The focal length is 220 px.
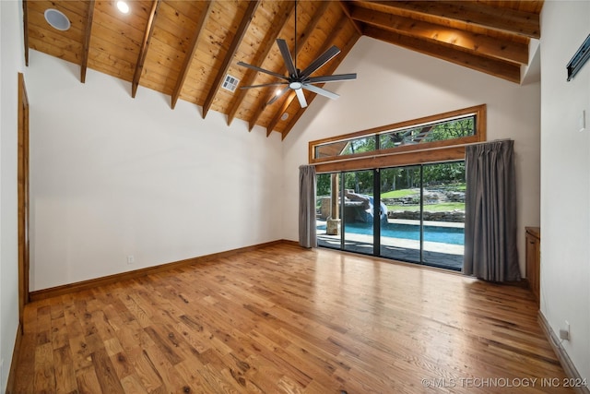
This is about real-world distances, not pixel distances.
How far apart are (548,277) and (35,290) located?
240 inches

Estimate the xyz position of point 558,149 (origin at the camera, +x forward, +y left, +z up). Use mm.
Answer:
(1953, -2306, 412)

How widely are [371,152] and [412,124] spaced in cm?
94

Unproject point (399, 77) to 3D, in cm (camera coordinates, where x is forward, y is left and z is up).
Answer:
(448, -211, 241)

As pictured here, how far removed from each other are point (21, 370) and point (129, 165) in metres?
2.93

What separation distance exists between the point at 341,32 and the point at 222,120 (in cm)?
324

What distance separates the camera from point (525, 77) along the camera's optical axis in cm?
310

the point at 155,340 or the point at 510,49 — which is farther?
the point at 510,49

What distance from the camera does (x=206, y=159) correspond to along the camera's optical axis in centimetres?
491

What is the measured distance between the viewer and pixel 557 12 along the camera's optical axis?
1998 millimetres

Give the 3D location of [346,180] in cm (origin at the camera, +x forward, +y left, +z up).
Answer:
(545, -125, 41)

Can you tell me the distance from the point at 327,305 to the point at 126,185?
3.79 metres

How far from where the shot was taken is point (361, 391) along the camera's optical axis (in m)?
1.56

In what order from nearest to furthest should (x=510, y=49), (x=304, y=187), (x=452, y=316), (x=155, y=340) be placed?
(x=155, y=340), (x=452, y=316), (x=510, y=49), (x=304, y=187)

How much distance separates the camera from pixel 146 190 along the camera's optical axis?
4.05 metres

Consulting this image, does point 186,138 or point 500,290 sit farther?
point 186,138

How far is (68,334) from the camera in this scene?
7.39ft

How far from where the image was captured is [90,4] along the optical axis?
109 inches

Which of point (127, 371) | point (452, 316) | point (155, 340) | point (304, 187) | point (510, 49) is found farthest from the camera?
point (304, 187)

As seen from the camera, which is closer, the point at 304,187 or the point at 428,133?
the point at 428,133

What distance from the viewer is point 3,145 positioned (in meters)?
1.53

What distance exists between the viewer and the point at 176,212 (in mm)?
4453

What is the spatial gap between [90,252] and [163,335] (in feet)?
7.53
